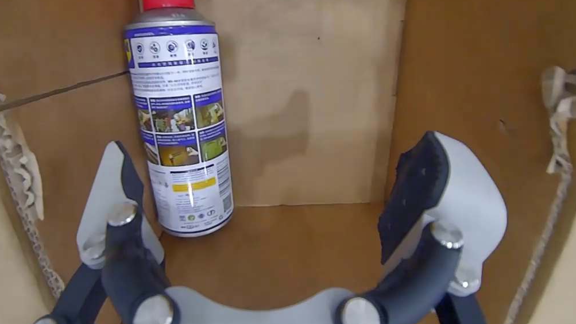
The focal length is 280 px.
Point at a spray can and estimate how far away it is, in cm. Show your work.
Location: (173, 54)
Edge pixels: (135, 103), (222, 95)
Span in pixels = sqrt((222 - 135)^2 + (103 - 95)^2) = 87 px
Real span: about 5.8 cm
Depth = focal length * real span / span in pixels = 280 * 5.8 / 87 = 18.7 cm
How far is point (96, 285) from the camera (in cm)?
7.9
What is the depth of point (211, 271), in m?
0.207
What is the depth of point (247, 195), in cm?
27.6
